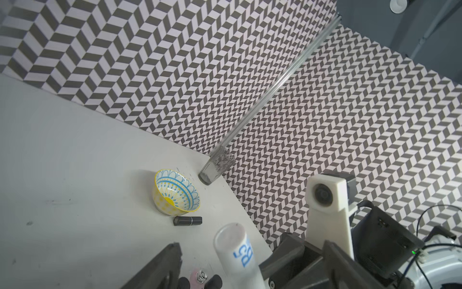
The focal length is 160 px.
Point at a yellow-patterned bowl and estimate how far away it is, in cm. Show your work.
Location: (175, 195)
Opposite edges: (168, 169), (181, 214)
Size in the image = √((181 − 168)² + (214 − 169)²) = 47 px
Actual size ≈ 11.3 cm
Depth = focal length × actual size / size in the image = 160 × 11.3 / 47 = 38.5 cm
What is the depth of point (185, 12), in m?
0.436
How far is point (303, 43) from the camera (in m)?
0.823
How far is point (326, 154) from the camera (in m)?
0.709
